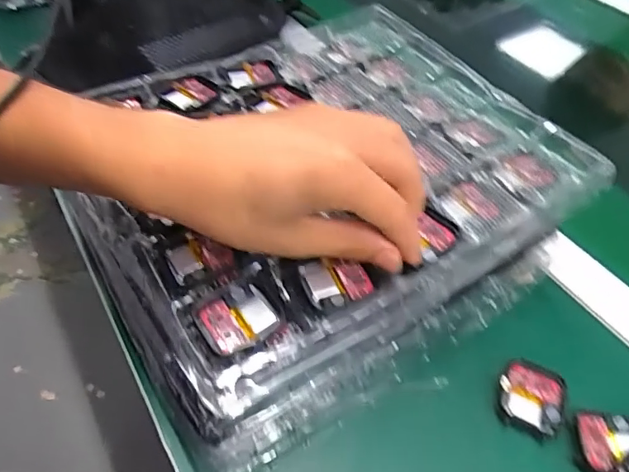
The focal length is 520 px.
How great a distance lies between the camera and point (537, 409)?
0.32 metres

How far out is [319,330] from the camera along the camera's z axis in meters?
0.26

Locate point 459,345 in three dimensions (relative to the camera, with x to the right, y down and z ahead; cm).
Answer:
(9.6, 7.2, 34.1)

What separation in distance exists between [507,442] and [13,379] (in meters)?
1.04

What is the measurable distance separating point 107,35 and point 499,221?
1.295ft

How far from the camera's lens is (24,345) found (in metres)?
1.08

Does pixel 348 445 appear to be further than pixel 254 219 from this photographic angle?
Yes

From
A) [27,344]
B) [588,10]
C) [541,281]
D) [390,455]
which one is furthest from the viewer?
[27,344]

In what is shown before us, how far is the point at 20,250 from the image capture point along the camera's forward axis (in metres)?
1.24

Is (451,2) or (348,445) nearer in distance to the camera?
(348,445)

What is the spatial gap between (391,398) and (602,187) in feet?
0.62

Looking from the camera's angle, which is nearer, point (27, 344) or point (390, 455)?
point (390, 455)

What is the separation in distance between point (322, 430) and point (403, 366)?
0.07 metres

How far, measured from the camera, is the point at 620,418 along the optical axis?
315 mm

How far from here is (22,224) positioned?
1.36 m

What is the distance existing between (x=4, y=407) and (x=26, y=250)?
39.6 centimetres

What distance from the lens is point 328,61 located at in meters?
0.45

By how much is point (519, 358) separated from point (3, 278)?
123.2 centimetres

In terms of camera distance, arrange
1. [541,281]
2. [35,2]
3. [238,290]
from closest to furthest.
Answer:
[238,290] → [541,281] → [35,2]

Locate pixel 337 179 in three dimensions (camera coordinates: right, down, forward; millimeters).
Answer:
(10, -25, 230)

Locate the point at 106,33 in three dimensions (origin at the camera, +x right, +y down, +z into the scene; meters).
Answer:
(-0.197, -0.192, 0.484)

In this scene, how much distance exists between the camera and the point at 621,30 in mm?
751

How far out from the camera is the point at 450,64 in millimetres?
414
